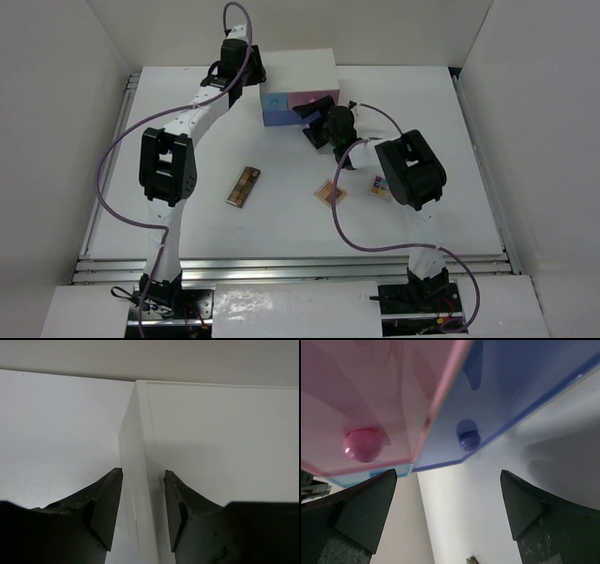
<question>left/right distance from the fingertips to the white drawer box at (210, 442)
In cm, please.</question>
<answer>right 6.0 centimetres</answer>
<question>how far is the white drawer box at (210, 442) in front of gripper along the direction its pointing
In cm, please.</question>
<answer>3.1 centimetres</answer>
